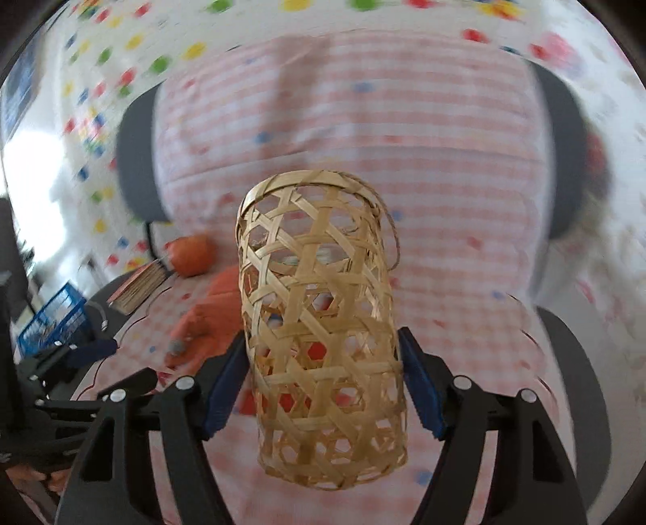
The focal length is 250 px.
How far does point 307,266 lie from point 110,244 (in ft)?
2.90

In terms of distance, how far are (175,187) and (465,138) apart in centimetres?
41.9

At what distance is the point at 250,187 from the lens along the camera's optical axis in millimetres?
300

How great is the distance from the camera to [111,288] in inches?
13.86

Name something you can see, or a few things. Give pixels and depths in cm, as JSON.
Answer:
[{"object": "grey chair", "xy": [135, 162], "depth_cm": 33.2}, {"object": "pink checked cloth", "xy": [464, 202], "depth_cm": 25.8}]

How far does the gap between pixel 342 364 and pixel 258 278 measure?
0.157 ft

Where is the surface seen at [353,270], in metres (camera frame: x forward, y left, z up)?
(0.096, -0.012, 0.001)

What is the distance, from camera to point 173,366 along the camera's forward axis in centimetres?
22.6

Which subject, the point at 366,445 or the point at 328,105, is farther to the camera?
the point at 328,105

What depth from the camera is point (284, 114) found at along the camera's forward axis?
0.25m

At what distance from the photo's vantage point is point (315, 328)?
0.09 meters

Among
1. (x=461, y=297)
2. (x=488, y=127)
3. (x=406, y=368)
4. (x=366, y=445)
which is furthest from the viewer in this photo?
(x=461, y=297)

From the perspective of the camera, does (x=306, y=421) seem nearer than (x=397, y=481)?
Yes

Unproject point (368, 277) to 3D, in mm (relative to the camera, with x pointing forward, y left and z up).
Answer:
(96, -18, -2)

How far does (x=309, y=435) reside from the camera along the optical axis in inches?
3.02

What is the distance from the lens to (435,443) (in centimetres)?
15.7

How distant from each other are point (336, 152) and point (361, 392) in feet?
0.84

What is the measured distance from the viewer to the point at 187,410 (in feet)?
0.21
